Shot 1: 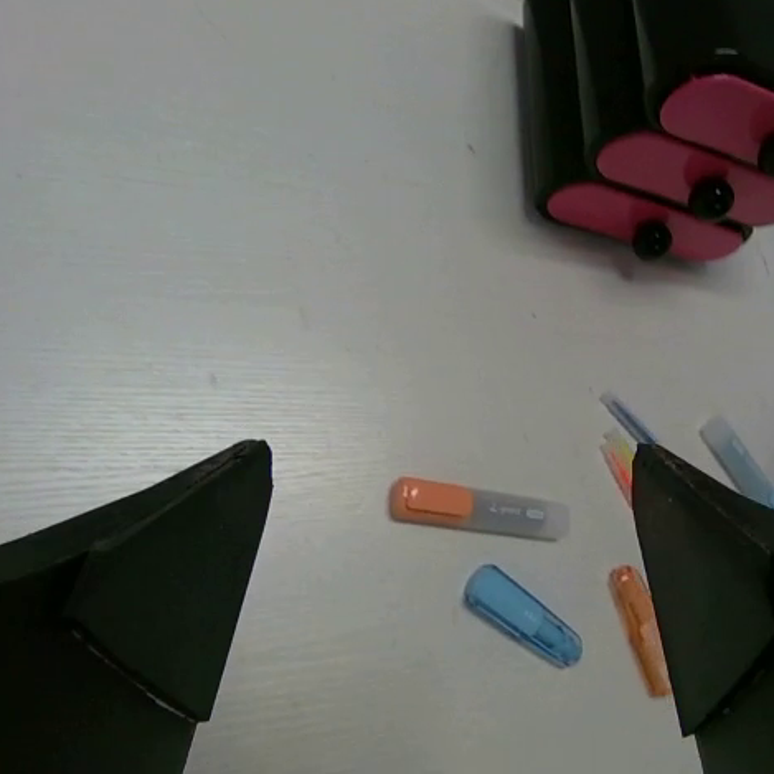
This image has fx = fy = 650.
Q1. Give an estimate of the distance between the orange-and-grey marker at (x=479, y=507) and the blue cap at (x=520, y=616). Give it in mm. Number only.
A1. 68

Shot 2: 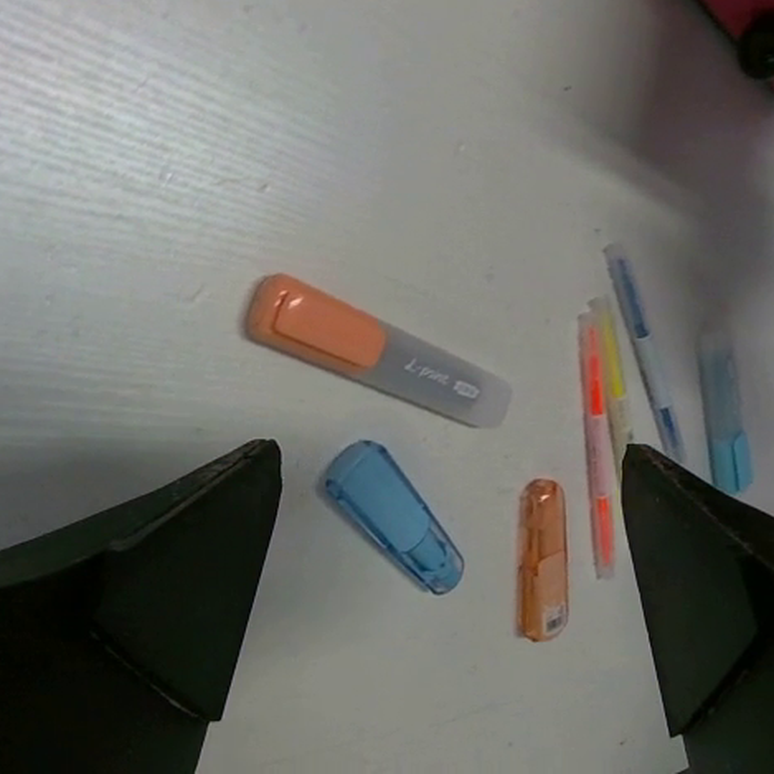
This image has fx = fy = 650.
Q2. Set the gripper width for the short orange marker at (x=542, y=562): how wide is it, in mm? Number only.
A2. 25

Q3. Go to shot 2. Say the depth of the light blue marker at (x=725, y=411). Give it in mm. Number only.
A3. 401

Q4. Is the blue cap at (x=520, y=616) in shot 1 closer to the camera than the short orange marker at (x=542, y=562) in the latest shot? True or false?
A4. False

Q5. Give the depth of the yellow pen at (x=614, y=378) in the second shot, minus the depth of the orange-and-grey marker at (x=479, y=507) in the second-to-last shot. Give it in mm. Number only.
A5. -53

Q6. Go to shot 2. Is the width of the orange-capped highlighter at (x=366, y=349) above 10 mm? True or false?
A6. True

